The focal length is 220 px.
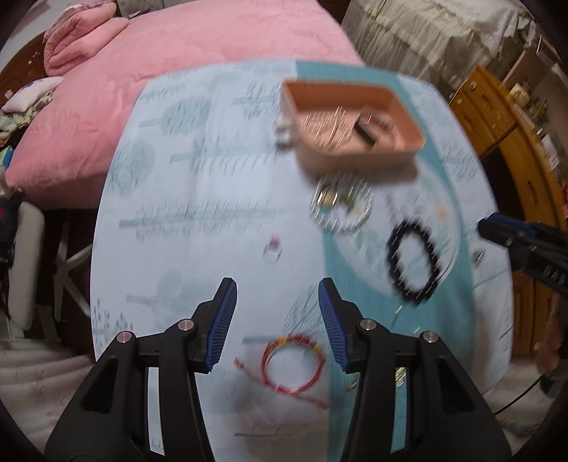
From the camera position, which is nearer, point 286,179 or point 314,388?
point 314,388

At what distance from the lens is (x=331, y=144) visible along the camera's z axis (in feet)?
0.873

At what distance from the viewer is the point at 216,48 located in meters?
0.566

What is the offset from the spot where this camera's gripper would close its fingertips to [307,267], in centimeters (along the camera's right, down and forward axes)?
(2.9, 0.8, 8.6)

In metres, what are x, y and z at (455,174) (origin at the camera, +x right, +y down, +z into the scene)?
(0.296, -0.083, 0.270)

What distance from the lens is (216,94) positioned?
29.8 cm

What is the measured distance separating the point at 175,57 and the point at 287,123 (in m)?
0.692

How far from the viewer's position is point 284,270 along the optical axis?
8.45 inches

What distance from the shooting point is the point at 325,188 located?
0.244 metres

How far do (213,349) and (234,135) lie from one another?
0.257 metres

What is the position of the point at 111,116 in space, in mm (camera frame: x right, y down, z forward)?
(-512, -328, 460)

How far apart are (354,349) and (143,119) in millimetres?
394

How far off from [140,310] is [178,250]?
8.4cm

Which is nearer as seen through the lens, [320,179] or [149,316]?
[149,316]

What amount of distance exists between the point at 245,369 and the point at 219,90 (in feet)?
1.272

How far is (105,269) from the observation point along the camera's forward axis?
0.202 meters

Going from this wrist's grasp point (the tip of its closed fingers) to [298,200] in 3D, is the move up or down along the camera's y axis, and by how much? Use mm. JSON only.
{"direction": "up", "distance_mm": 60}

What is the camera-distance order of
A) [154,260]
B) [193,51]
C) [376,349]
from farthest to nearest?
[193,51]
[154,260]
[376,349]

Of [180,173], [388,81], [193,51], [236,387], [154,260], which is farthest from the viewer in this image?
[193,51]

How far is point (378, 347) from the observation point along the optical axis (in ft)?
0.207

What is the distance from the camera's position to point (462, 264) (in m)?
0.221

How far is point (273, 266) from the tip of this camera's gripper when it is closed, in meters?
0.086

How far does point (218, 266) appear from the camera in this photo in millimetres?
213

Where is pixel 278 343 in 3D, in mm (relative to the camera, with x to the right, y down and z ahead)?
(0, 115, 188)

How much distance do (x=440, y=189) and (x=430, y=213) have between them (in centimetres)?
5.4

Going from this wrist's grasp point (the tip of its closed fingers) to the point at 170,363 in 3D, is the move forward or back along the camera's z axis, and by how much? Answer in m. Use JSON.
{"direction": "back", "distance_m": 0.076}

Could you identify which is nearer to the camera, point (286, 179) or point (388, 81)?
point (286, 179)
